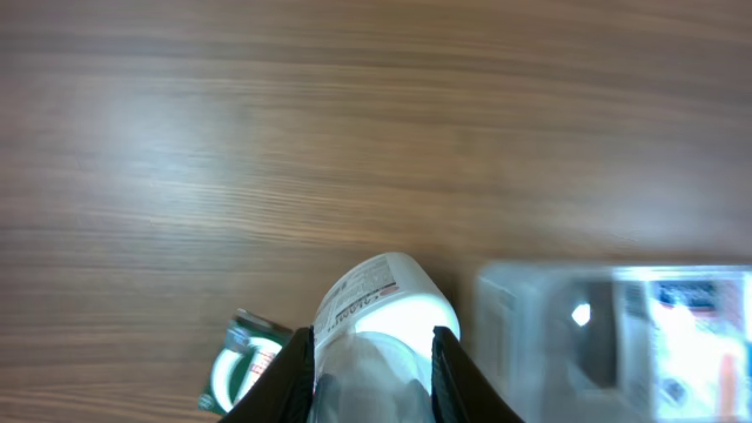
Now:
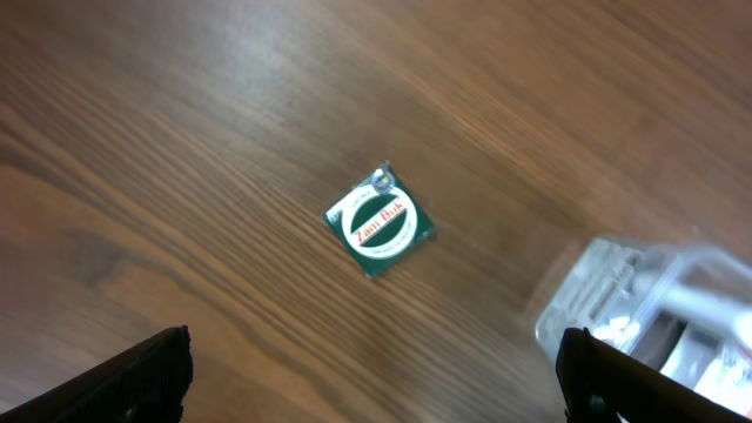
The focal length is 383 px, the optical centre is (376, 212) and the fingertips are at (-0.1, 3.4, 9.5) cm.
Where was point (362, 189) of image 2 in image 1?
[224, 357]
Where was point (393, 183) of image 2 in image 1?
[249, 336]
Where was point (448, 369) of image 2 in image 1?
out of view
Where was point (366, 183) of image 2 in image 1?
[225, 349]
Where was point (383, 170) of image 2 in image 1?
[233, 328]
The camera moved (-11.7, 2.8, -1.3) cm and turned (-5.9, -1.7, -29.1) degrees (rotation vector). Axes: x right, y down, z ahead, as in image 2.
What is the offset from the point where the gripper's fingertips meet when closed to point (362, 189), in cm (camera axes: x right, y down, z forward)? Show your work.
In image 1: (224, 357)
Lens distortion: small
Corrected for the turn = (224, 357) rotated by (5.9, 1.7, 29.1) degrees = (200, 229)
Parallax in x = 200 − 362 = -162 px
Pixels from centre = 200 − 376 = -176 px
Depth = (focal length × move right − pixels from centre × move ahead) ÷ parallax = (383 × (-11.7) − (-176) × (-1.3)) ÷ (-162) = (-4481.1 − 228.8) ÷ (-162) = -4709.9 ÷ (-162) = 29.1 cm
Right of the camera = (x − centre x) × depth ÷ focal length = (362 − 376) × 29.1 ÷ 383 = -1.1 cm
Down from the camera = (y − centre y) × depth ÷ focal length = (189 − 212) × 29.1 ÷ 383 = -1.7 cm
Offset = (right, down, depth) − fingertips = (-1.1, -1.7, 29.1) − (-0.1, 3.4, 9.5) = (-1.0, -5.1, 19.6) cm
Would closing now pinch that exact spot? no
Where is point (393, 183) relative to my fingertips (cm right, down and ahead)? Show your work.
In image 1: (249, 336)
Lens distortion: small
Corrected for the turn = (249, 336) rotated by (5.9, 1.7, 29.1) degrees = (230, 223)
Parallax in x = 230 − 393 = -163 px
Pixels from centre = 230 − 376 = -146 px
Depth = (focal length × move right − pixels from centre × move ahead) ÷ parallax = (383 × (-11.7) − (-146) × (-1.3)) ÷ (-163) = (-4481.1 − 189.8) ÷ (-163) = -4670.9 ÷ (-163) = 28.7 cm
Right of the camera = (x − centre x) × depth ÷ focal length = (393 − 376) × 28.7 ÷ 383 = 1.3 cm
Down from the camera = (y − centre y) × depth ÷ focal length = (183 − 212) × 28.7 ÷ 383 = -2.2 cm
Offset = (right, down, depth) − fingertips = (1.3, -2.2, 28.7) − (-0.1, 3.4, 9.5) = (1.4, -5.6, 19.2) cm
Would closing now pinch that exact spot? no
